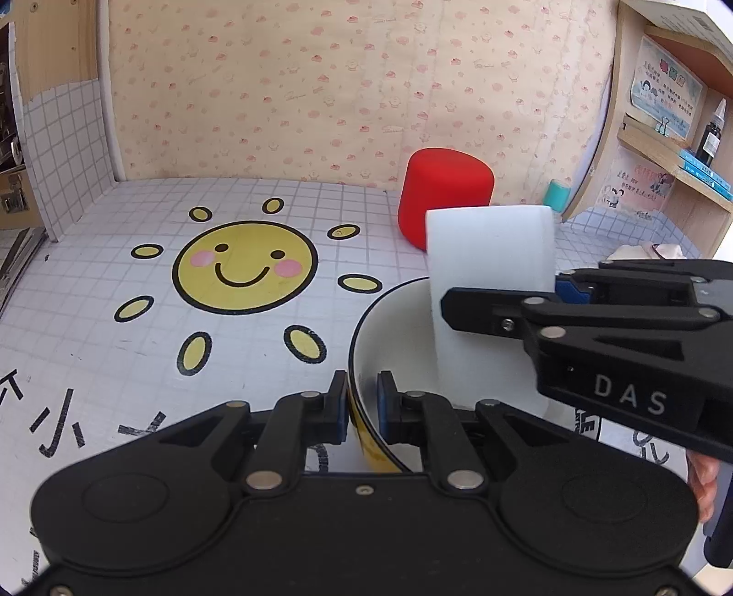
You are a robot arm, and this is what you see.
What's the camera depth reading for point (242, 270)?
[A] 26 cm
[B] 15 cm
[A]
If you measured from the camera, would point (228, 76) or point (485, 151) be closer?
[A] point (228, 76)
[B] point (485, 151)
[A]
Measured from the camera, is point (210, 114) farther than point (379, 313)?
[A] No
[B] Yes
[B]
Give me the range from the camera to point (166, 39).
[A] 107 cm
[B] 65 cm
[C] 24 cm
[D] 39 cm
[C]
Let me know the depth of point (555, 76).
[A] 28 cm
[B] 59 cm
[A]
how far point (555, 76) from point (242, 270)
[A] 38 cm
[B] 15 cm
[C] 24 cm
[A]
